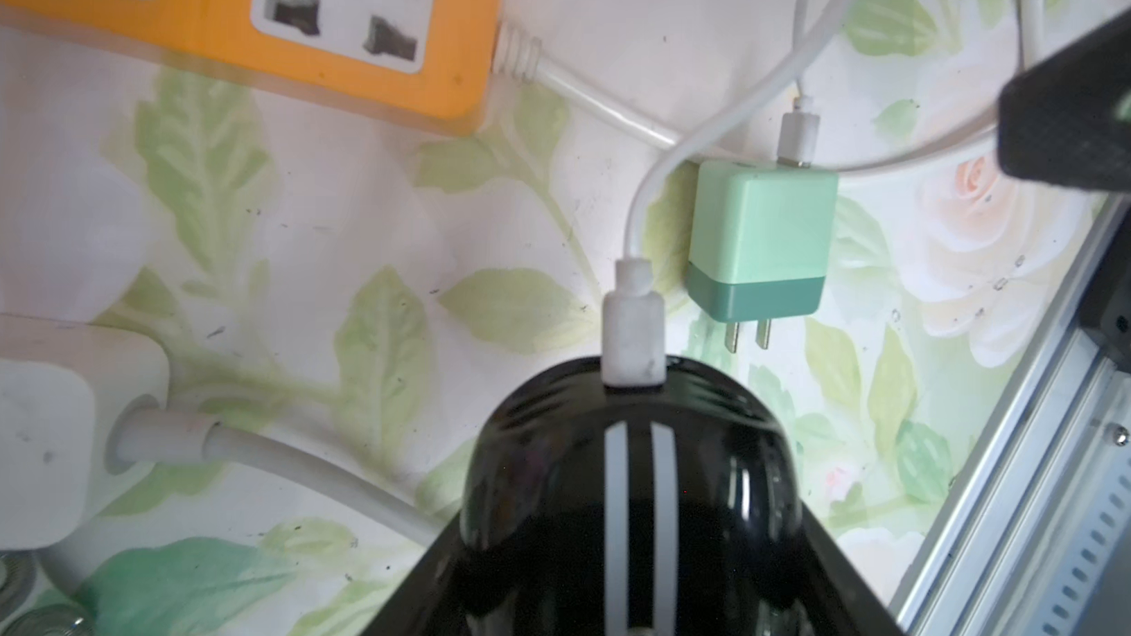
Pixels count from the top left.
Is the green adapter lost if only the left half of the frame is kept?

yes

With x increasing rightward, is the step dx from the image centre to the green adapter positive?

yes

